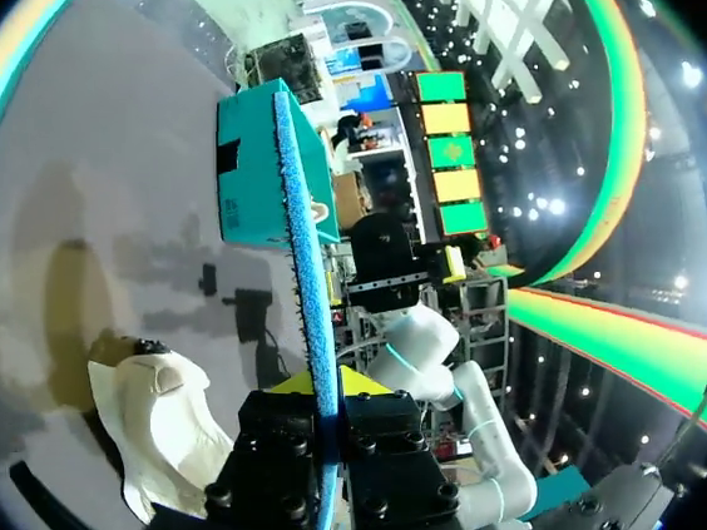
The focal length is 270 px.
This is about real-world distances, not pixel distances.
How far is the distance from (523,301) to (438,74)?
5.87 m

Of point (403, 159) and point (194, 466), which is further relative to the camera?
point (403, 159)

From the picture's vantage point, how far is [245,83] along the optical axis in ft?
6.56

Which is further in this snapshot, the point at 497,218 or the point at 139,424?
the point at 497,218

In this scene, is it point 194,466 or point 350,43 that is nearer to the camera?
point 194,466

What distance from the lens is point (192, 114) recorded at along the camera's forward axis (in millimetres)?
335

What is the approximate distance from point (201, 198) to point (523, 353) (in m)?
6.73

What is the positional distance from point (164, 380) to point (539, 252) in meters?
6.28

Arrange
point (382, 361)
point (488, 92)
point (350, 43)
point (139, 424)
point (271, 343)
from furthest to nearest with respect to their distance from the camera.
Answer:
point (488, 92) > point (350, 43) > point (271, 343) > point (382, 361) > point (139, 424)

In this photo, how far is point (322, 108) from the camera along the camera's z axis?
4410mm

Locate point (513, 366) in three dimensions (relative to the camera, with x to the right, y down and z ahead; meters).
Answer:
(3.842, 2.381, 5.163)

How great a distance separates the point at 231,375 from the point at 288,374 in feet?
0.83

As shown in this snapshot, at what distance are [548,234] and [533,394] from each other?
360.9 centimetres

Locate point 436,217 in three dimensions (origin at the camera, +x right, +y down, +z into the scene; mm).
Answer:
(2029, -1161, 6176)

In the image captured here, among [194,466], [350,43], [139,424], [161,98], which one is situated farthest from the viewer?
[350,43]

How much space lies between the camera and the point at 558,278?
4.31 meters

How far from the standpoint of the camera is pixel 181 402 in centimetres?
19.1

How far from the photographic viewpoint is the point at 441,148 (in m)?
5.96

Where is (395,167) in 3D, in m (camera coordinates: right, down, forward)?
(1.005, -2.314, 5.947)

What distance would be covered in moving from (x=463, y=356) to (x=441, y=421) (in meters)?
0.76

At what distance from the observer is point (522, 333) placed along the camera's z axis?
5.17 m

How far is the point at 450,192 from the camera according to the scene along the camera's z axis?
6.15 metres

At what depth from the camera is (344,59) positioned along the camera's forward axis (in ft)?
15.16
